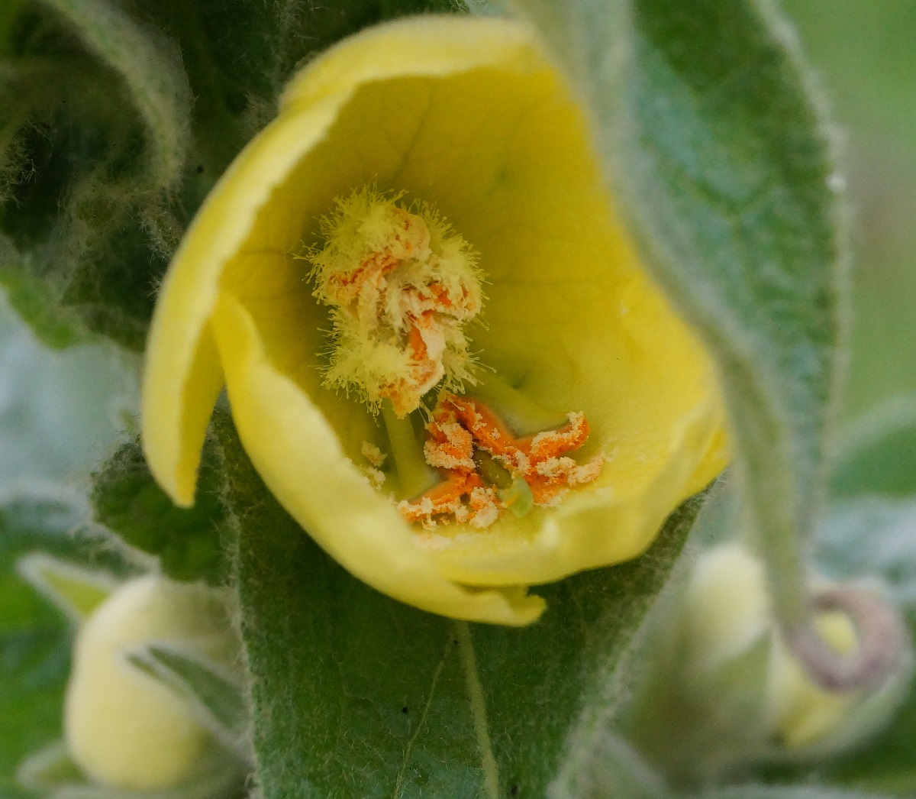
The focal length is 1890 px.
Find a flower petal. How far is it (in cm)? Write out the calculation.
Location: (338, 486)
Edge pixels: (214, 315), (500, 623)
Span in the image = √((500 − 214)² + (623 − 315)²) = 420 px
Real span ≈ 1.2 cm
Distance = focal length × real span / span in the image = 1890 × 1.2 / 420 = 5.4 cm
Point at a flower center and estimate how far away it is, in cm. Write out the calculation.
Location: (424, 353)
Edge pixels: (342, 202), (520, 515)
Span in the image = √((520 − 342)² + (515 − 202)²) = 360 px
Real span ≈ 1.2 cm
Distance = focal length × real span / span in the image = 1890 × 1.2 / 360 = 6.3 cm
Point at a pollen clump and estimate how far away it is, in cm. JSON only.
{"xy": [395, 299], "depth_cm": 6.3}
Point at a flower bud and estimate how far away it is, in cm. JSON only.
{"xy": [132, 698], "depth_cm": 7.4}
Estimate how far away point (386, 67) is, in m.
0.053
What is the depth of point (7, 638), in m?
0.085
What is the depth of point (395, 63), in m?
0.053
